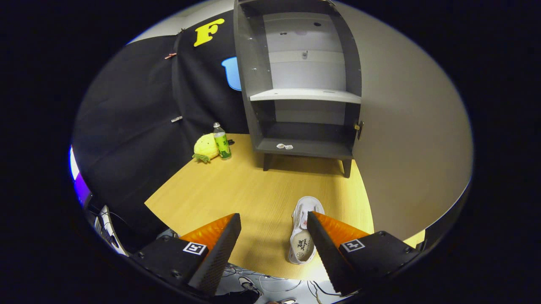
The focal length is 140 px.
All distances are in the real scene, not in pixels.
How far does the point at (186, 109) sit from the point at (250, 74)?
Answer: Best guess: 764 millimetres.
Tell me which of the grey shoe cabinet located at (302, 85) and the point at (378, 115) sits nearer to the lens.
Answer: The point at (378, 115) is nearer.
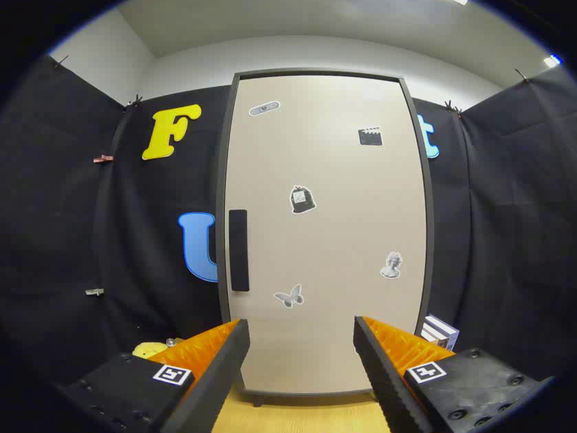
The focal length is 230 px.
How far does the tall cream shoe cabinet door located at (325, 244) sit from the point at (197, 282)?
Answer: Best guess: 671 millimetres.
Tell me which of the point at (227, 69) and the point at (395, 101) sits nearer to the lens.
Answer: The point at (395, 101) is nearer.
